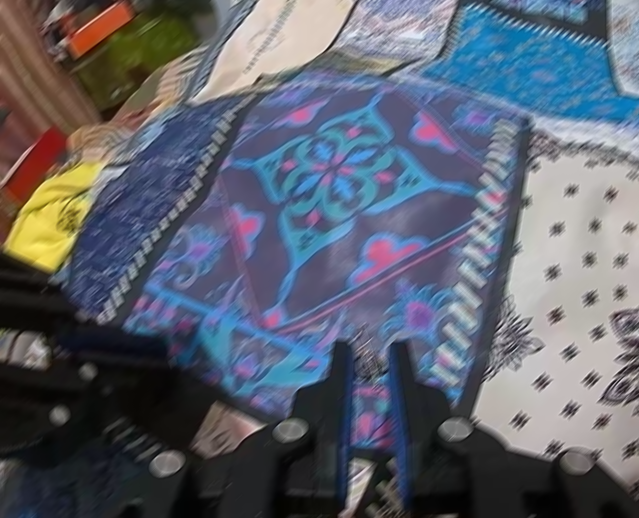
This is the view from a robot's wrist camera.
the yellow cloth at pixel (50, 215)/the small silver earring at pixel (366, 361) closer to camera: The small silver earring.
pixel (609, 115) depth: 292 millimetres.
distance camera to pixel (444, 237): 188 millimetres.
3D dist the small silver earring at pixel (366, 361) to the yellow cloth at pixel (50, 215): 551 millimetres.
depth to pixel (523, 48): 405 millimetres.
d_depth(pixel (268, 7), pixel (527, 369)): 406 millimetres.
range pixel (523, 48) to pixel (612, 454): 486 millimetres.
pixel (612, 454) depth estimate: 99 millimetres.
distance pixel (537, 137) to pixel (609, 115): 189 millimetres.
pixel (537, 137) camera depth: 203 millimetres.
